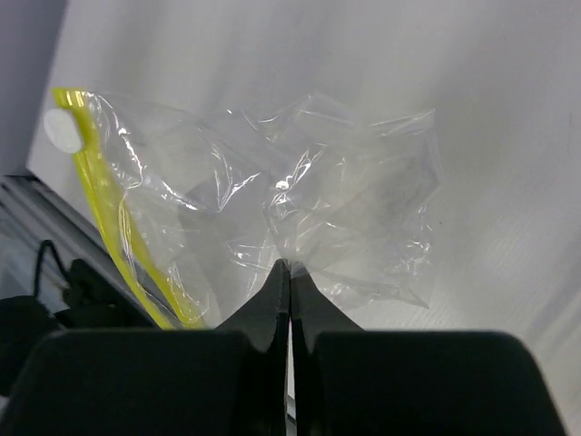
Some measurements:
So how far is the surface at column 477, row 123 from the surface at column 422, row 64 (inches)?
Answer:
about 2.5 in
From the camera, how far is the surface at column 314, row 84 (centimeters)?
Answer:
about 31.0 cm
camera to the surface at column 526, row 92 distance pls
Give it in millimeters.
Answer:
about 244 mm
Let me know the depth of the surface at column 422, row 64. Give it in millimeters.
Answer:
about 272 mm
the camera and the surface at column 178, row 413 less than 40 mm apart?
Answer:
yes
